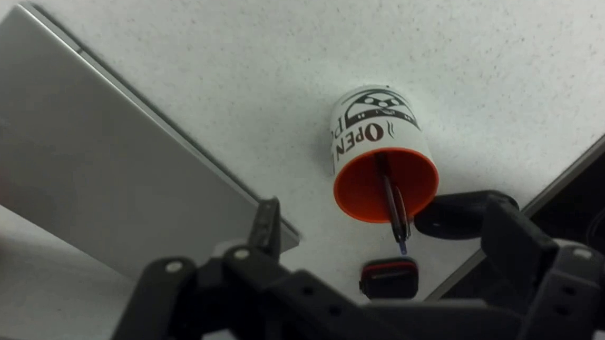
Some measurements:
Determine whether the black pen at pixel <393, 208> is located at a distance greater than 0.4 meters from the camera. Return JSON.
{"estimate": false}
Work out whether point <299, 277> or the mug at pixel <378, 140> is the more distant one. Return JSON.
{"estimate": "mug at pixel <378, 140>"}
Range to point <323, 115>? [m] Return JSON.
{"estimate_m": 0.374}
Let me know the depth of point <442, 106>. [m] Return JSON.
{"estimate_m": 0.364}
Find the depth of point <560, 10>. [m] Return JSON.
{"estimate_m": 0.307}
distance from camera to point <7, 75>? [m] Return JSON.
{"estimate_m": 0.334}
